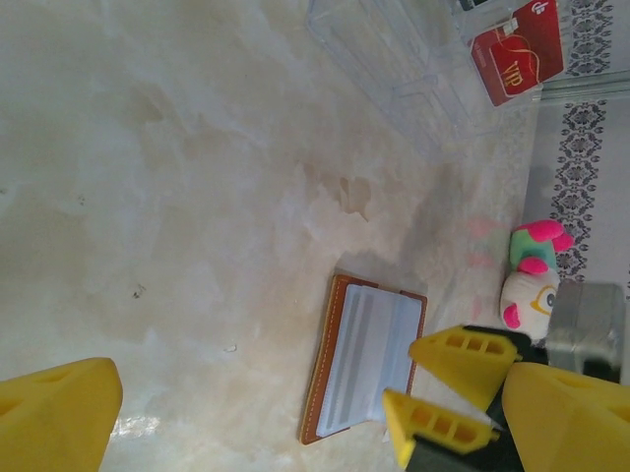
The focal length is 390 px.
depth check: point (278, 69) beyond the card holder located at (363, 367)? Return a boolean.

false

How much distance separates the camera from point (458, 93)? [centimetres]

approximately 38.9 cm

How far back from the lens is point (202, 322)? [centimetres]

approximately 16.8 cm

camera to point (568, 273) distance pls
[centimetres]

approximately 72.7 cm

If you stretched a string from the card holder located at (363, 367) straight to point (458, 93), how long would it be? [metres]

approximately 0.289 m

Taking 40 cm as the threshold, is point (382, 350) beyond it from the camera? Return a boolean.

false

